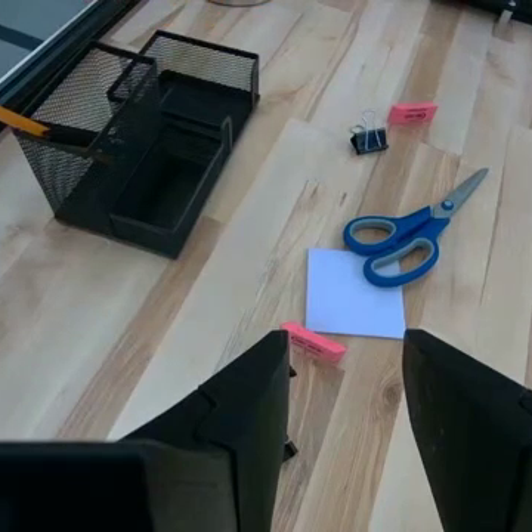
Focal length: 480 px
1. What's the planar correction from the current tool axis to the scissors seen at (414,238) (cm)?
8.2 centimeters right; 5.8 centimeters down
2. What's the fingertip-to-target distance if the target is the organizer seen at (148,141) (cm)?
about 34.4 centimeters
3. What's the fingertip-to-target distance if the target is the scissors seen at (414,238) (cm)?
about 31.5 centimeters
